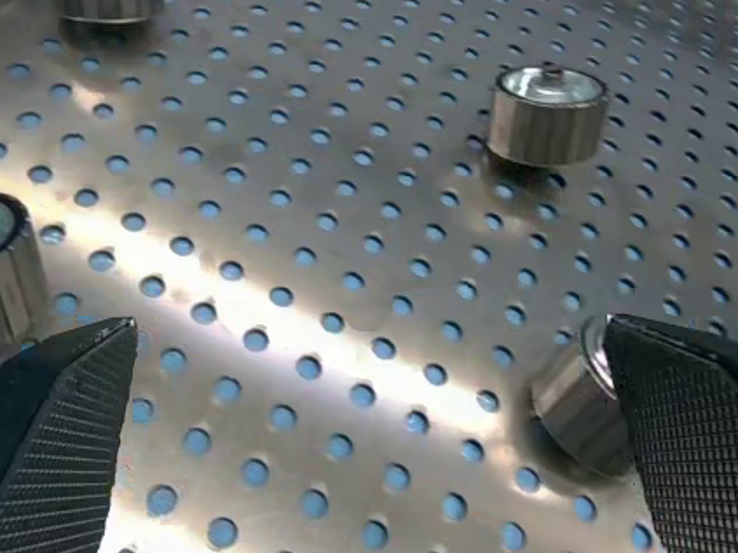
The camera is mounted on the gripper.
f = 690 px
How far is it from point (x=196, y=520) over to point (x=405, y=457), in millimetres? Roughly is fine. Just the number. 54
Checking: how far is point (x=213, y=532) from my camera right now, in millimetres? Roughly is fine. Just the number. 152
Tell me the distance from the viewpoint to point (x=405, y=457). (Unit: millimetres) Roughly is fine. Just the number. 176
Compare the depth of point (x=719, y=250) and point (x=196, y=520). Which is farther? point (x=719, y=250)
